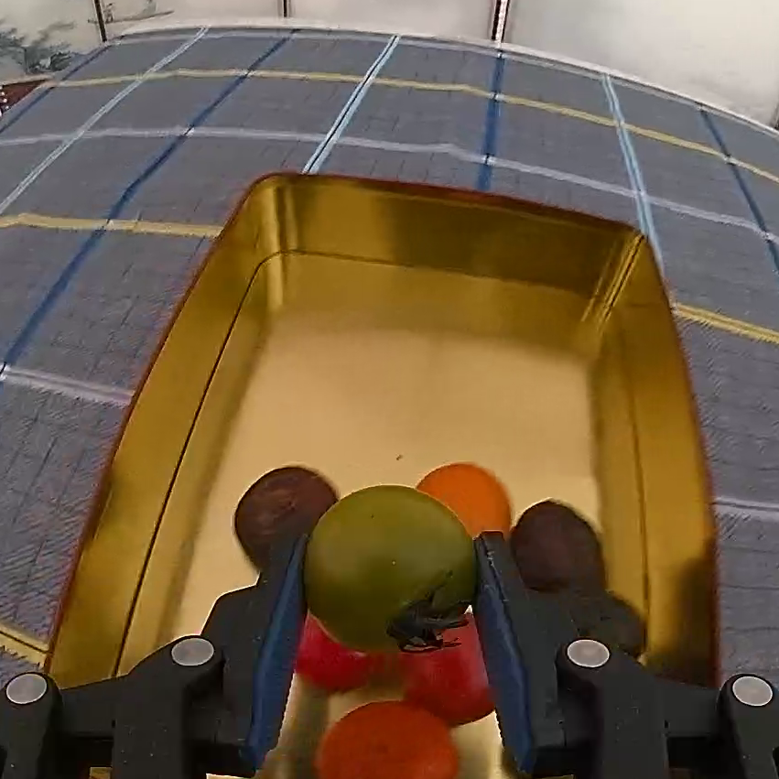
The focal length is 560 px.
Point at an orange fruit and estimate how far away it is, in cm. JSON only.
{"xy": [473, 492], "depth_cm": 16.8}
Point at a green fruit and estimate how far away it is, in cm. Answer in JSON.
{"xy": [386, 549], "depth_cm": 10.4}
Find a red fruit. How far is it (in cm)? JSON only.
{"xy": [448, 682], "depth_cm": 14.0}
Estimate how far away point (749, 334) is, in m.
0.26
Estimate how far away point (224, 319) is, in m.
0.23
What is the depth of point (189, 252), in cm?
27.1
